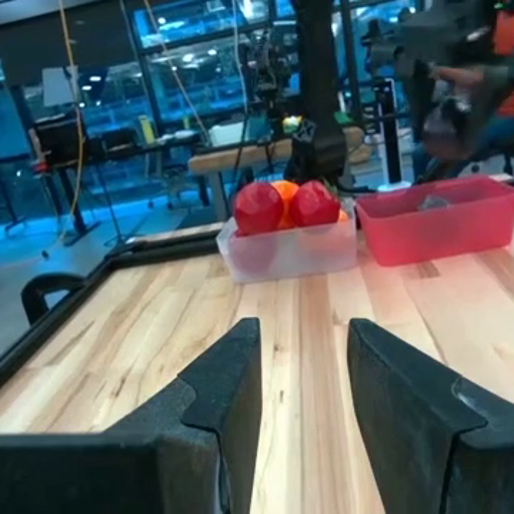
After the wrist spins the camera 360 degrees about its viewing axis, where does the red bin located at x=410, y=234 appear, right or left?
right

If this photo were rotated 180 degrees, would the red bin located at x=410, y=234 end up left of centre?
yes

